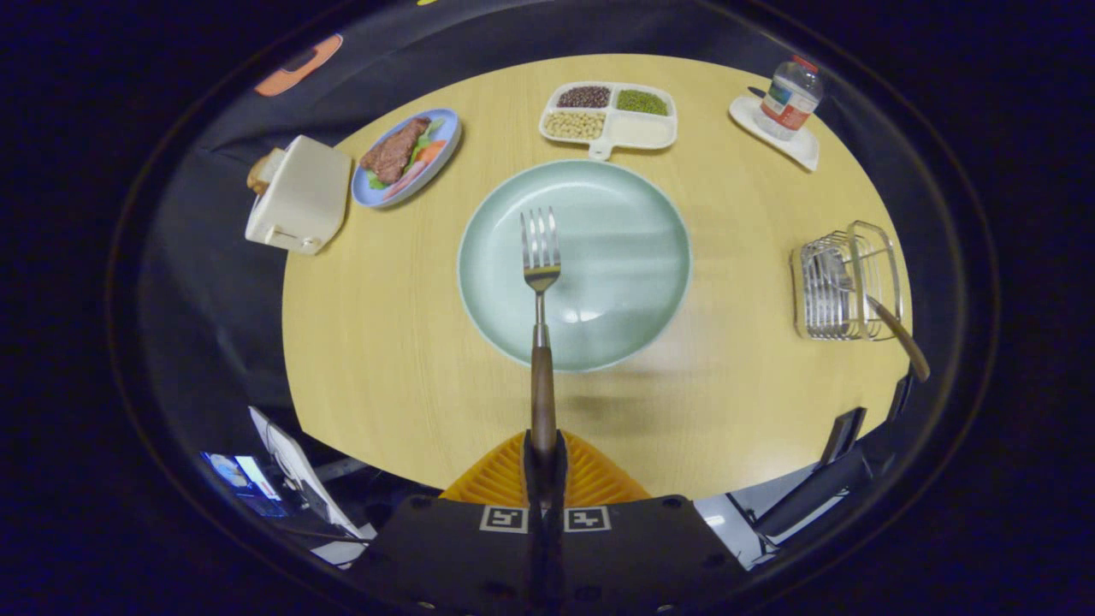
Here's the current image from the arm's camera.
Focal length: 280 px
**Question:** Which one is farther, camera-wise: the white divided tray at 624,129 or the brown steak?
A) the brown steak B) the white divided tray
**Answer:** A

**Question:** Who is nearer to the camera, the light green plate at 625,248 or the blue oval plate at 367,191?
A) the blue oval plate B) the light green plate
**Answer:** B

